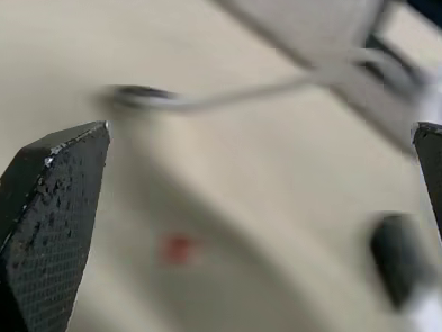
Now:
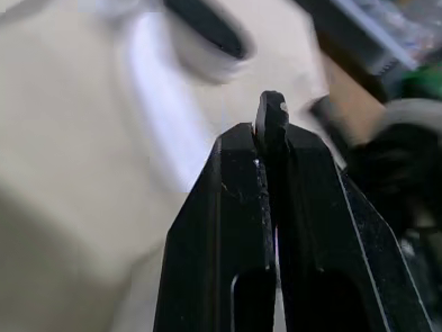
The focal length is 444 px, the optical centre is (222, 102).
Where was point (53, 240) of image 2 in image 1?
[308, 328]
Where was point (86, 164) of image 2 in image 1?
[331, 250]
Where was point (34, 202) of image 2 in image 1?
[289, 283]
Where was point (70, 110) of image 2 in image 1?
[312, 191]
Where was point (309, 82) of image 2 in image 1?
out of view
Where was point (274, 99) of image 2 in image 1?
on the gripper
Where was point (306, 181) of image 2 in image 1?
on the gripper
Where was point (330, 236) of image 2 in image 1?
on the gripper
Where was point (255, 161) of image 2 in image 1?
on the gripper
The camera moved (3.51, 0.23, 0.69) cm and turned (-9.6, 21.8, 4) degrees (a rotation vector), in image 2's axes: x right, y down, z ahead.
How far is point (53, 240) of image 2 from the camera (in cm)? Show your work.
Same point in image 1: (308, 328)
Lens distortion: small
Without the rotation = (308, 328) rotated by (9.6, -21.8, -4) degrees = (149, 239)
Parallax in x = 149 - 53 = 96 px
Pixels from centre = 149 - 222 = -73 px
Depth = (focal length × move right - pixels from centre × move ahead) / parallax = (444 × 3.51 - (-73) × 0.69) / 96 = (1558.44 - (-50.37)) / 96 = 1608.81 / 96 = 16.8 cm
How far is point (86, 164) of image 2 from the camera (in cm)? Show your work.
Same point in image 1: (331, 250)
Lens distortion: small
Without the rotation = (331, 250) rotated by (9.6, -21.8, -4) degrees = (165, 166)
Parallax in x = 165 - 86 = 79 px
Pixels from centre = 165 - 222 = -57 px
Depth = (focal length × move right - pixels from centre × move ahead) / parallax = (444 × 3.51 - (-57) × 0.69) / 79 = (1558.44 - (-39.33)) / 79 = 1597.77 / 79 = 20.2 cm
